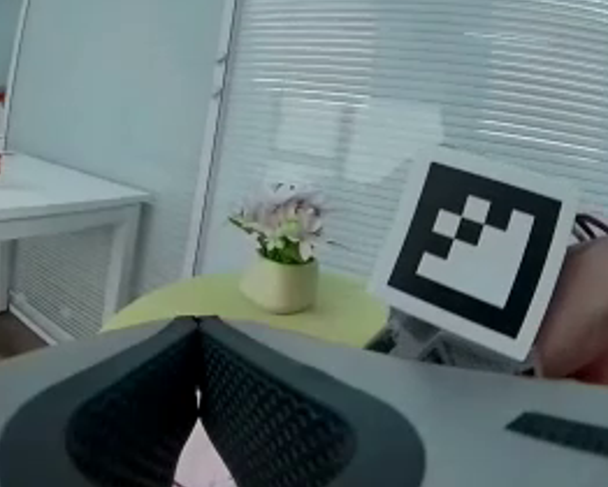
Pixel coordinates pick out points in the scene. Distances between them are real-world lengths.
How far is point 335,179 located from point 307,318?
403mm

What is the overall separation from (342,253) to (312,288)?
322mm

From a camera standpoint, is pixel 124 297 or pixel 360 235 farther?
pixel 124 297

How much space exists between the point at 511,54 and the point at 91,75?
1242mm

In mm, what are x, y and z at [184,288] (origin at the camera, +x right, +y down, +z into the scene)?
(-184, 77, 547)

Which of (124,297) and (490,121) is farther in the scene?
(124,297)

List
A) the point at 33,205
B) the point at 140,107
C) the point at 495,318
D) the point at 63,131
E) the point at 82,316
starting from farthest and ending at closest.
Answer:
the point at 82,316 → the point at 63,131 → the point at 140,107 → the point at 33,205 → the point at 495,318

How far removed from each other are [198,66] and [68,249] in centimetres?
82.5

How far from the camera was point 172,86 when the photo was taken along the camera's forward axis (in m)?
0.891

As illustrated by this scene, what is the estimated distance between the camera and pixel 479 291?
0.133 metres

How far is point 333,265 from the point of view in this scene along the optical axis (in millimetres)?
906

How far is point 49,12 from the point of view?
3.111 ft

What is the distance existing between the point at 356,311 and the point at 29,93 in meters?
1.453

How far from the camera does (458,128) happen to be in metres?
0.767

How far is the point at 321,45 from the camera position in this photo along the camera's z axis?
0.788 metres

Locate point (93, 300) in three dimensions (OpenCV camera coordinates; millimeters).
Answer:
(-715, 235, 1114)

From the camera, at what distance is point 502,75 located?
0.714m

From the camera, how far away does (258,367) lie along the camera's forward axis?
0.290ft

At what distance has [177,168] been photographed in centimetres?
94.0

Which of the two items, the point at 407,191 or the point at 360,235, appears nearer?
the point at 407,191

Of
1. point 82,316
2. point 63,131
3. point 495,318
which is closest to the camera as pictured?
point 495,318

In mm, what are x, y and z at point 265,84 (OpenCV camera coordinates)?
(-84, -404, 842)

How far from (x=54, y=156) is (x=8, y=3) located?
0.947 metres
